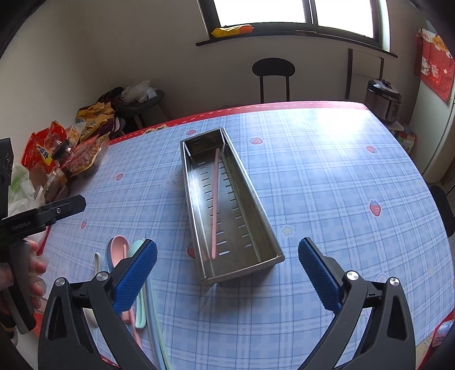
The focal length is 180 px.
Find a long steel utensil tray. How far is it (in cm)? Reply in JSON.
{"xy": [196, 216], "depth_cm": 25.3}
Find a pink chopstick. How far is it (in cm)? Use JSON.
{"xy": [215, 203], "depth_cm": 28.8}
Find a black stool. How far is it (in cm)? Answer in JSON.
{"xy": [273, 73], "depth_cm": 82.4}
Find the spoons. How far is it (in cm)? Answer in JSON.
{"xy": [119, 247], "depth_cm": 24.6}
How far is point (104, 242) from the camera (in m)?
0.283
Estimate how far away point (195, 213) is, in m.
0.253
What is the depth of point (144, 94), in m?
0.868
